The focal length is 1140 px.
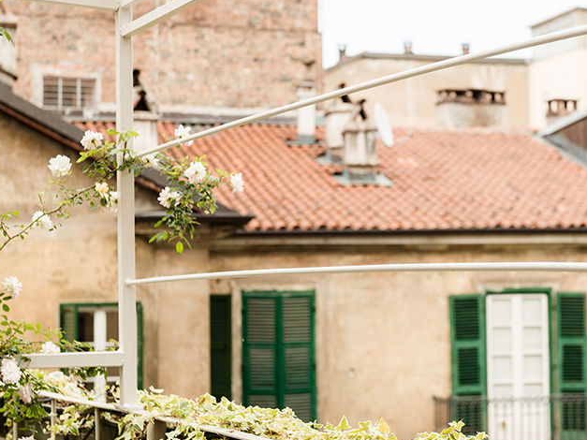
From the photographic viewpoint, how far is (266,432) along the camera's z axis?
251 centimetres

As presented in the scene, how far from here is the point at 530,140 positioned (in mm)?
16377

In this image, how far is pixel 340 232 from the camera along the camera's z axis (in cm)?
1295

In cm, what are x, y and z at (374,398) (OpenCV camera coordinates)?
(96, 209, 1345)

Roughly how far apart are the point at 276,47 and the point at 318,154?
414cm

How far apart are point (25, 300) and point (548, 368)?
256 inches

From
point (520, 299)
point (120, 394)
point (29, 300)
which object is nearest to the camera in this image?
point (120, 394)

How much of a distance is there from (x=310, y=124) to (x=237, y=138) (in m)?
1.05

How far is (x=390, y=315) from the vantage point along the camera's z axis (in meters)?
13.6

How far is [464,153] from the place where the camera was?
15.6 m

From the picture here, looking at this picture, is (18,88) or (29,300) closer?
(29,300)

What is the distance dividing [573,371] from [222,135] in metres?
5.43

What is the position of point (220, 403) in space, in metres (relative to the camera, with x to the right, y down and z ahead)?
(-0.18, 0.45, 2.85)

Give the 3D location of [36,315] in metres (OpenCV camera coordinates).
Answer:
(-2.59, 0.96, 11.70)

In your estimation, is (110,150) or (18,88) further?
(18,88)

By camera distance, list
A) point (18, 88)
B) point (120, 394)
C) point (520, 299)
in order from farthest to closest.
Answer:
1. point (18, 88)
2. point (520, 299)
3. point (120, 394)

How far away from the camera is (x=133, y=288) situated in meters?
3.24

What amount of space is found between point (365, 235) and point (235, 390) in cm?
228

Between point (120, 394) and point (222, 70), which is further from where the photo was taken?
point (222, 70)

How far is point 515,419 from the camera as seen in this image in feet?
47.2

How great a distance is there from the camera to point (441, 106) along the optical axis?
19240mm

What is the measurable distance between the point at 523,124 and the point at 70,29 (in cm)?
1689

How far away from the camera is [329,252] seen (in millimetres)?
13211
